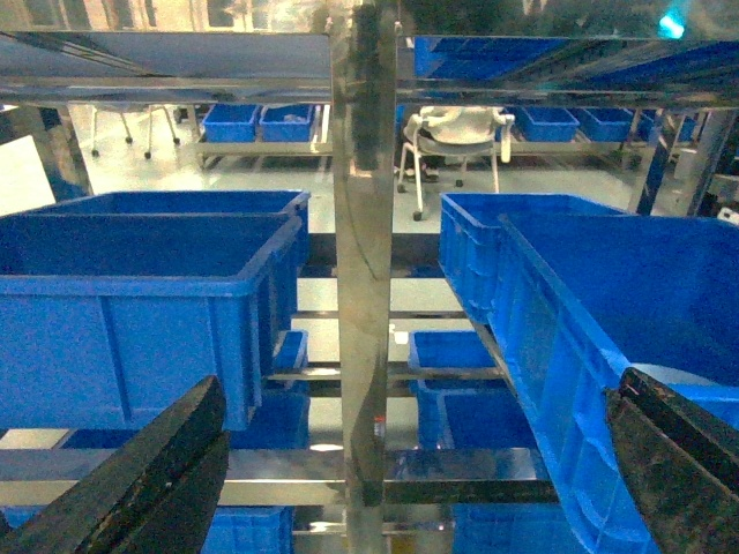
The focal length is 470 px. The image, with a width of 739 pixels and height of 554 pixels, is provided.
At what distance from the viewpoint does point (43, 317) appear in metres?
0.438

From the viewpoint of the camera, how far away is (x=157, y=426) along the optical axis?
81 mm

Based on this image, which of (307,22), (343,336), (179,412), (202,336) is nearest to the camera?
(179,412)

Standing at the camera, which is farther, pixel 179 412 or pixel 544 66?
pixel 544 66

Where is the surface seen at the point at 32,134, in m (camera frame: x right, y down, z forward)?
(-0.728, -0.322, 0.973)

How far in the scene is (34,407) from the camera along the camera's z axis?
477mm

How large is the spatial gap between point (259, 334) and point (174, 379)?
0.351ft

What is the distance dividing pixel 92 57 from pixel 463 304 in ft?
2.065

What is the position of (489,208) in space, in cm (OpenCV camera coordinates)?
(25.6, -18.9, 110.6)

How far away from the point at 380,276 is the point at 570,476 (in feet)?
0.801

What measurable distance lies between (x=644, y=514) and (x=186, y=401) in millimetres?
90

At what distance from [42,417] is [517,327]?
1.769 ft

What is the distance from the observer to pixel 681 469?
82mm

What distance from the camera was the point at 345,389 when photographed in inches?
15.01

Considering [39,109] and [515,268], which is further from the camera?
[39,109]

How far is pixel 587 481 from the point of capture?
1.211 ft

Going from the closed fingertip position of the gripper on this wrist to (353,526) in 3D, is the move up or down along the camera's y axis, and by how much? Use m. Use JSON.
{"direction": "down", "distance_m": 0.226}

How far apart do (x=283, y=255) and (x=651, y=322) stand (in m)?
0.558

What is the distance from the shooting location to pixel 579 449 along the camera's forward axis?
15.16 inches

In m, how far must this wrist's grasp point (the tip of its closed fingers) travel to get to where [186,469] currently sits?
0.048

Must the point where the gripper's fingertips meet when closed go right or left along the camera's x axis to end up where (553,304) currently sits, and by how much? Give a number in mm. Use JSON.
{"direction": "right", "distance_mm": 156}

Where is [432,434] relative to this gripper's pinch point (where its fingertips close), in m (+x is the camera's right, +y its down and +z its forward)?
(0.103, 0.297, 0.914)

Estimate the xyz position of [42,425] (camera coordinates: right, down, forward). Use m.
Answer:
(-0.353, 0.144, 0.485)

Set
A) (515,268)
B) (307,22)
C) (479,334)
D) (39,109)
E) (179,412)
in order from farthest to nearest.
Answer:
(39,109)
(479,334)
(515,268)
(307,22)
(179,412)

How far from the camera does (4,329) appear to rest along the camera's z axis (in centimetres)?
44.2

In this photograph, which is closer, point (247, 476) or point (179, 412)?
point (179, 412)

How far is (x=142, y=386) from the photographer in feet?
1.538
